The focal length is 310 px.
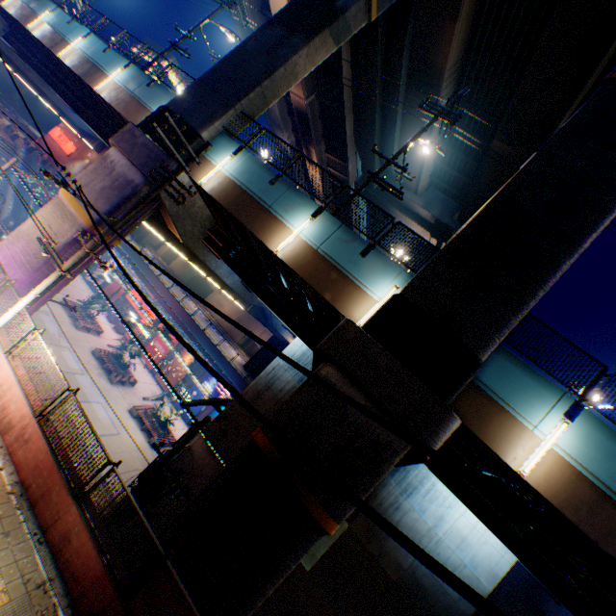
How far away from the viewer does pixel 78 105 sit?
22.5 metres

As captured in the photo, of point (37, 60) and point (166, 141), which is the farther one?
point (37, 60)

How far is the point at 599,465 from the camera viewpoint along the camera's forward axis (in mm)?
7828

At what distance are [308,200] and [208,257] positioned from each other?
8.25 m

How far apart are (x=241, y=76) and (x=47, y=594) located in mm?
18467

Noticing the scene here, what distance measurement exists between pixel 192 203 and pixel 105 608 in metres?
14.0

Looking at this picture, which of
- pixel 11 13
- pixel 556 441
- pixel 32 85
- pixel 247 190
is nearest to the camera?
pixel 556 441

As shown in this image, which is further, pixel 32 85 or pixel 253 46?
pixel 32 85

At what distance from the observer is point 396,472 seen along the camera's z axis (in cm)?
1625

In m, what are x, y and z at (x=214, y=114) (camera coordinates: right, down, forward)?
(-4.14, -8.55, 13.58)

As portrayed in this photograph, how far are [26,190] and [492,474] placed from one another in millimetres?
51690

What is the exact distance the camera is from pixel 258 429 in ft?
29.6

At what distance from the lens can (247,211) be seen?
12.4 metres

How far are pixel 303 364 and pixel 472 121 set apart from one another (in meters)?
19.1

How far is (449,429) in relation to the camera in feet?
26.6

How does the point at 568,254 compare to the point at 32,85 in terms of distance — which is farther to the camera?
the point at 32,85

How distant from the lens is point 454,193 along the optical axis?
25547mm

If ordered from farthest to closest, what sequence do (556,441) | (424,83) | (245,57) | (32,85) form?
(32,85) > (424,83) > (245,57) > (556,441)

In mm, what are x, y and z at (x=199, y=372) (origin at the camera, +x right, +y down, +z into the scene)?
(-11492, 6895, 32688)

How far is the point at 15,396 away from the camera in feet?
28.8

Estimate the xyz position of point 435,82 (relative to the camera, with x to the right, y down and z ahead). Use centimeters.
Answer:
(760, -1345, 1836)

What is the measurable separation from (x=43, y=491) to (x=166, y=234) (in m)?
12.2

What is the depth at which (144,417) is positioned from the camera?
25.1 meters
